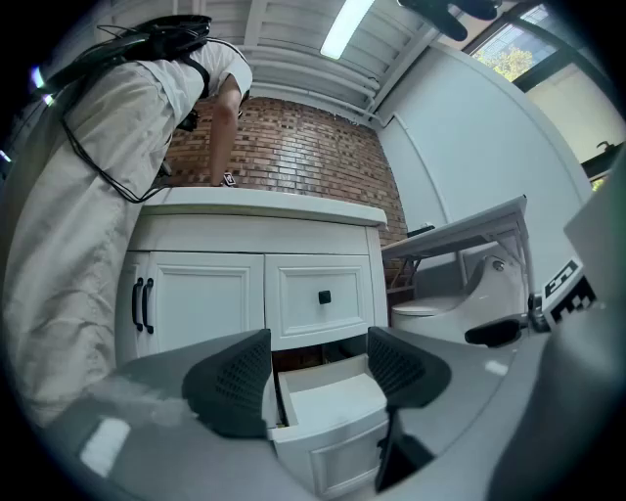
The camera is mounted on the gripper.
> Tell which is farther away: point (x=284, y=154) or point (x=290, y=292).
point (x=284, y=154)
> i need the depth for point (x=346, y=246)
Measure in cm.
39.9
> I want to know how far point (x=368, y=203) is from the camera. Measure in cm.
103.2
> I'm trying to figure out if point (x=363, y=233) or point (x=281, y=152) is closer to the camera. Which?
point (x=363, y=233)
> Let me know the depth of point (x=242, y=151). Measure in cm.
84.7
> From point (x=363, y=233), how far is point (x=290, y=292) in cm?
26.7
